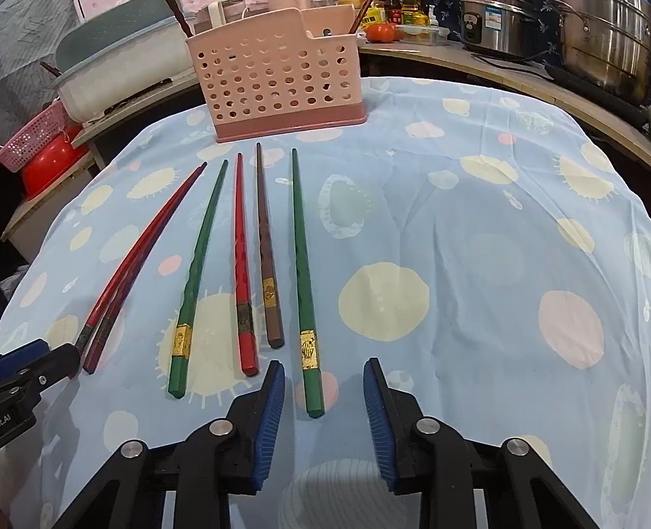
Operator: From the camera's point of view, is the brown chopstick near (x=267, y=250) more than 7cm away? Return a boolean.
Robot: true
Operator: Tell me which of the green chopstick near (x=196, y=280) and point (x=417, y=154) sits nearer to the lens. Tell me briefly.
Robot: Looks like the green chopstick near (x=196, y=280).
Operator: How much distance separates the camera from the cloth-covered counter near (x=470, y=241)? Tell me briefly.
Robot: Looks like 17.0cm.
Operator: the depth at the pink holder near (x=282, y=89)? Tell me briefly.
Robot: Close to 29.1cm.
Operator: Depth comparison between point (x=284, y=156) and point (x=397, y=378): which is farther? Tell me briefly.
Robot: Point (x=284, y=156), by depth.
Operator: Order point (x=371, y=446) and point (x=514, y=157) by distance to the camera: which is closest? Tell me briefly.
Robot: Going with point (x=371, y=446).
Operator: I need to know if point (x=147, y=386) is closer than 30cm to the camera. Return a boolean.
Robot: true
